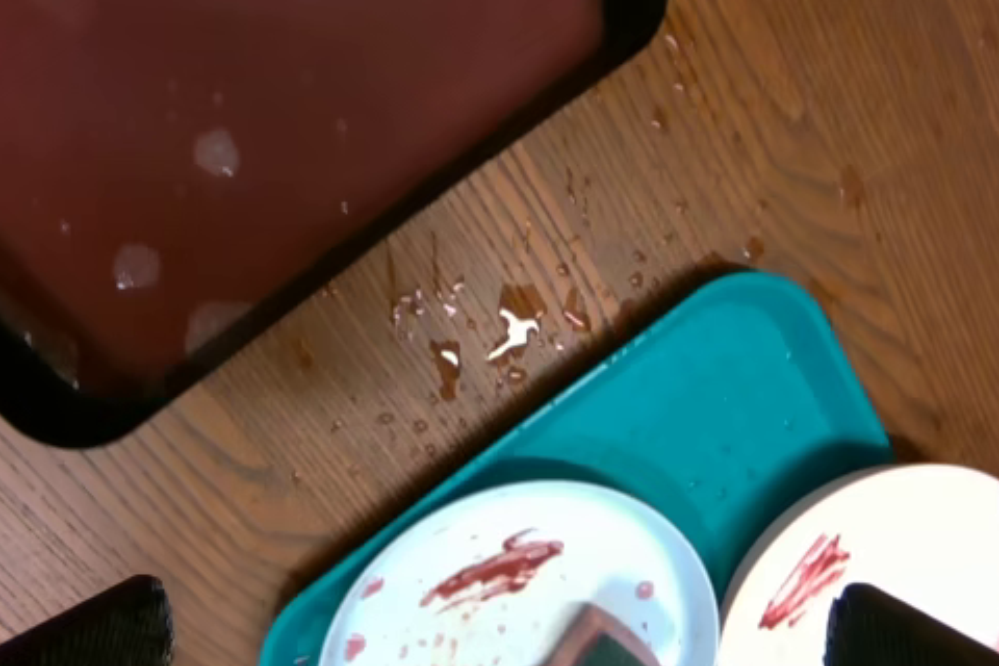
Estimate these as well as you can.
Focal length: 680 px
1. Bucketing x into two bins where bin 0 is the left half, which does the part of the teal tray at x=716, y=421 fall in, column 1 or column 0?
A: column 1 B: column 0
A: column 1
2. Which side of the frame, right or left, is free of the teal tray at x=716, y=421?
A: right B: left
B: left
